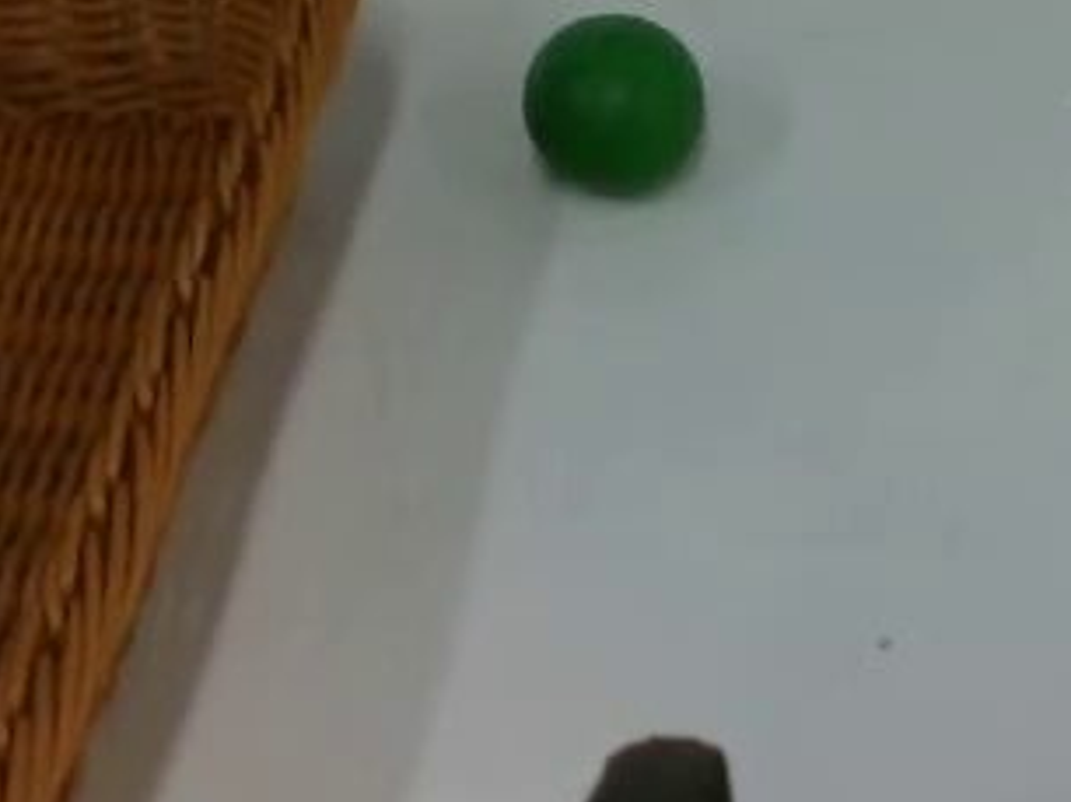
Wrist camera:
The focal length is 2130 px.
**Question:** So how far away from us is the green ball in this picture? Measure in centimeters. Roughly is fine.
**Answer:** Around 49 cm.

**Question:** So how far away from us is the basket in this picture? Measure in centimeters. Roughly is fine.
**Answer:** Around 54 cm.

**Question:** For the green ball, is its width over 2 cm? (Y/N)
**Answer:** Y.

